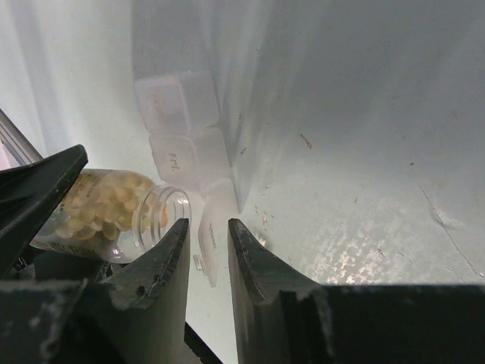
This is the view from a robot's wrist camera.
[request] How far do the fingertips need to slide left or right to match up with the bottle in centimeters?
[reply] 4.9cm to the left
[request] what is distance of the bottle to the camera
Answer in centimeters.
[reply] about 16.9cm
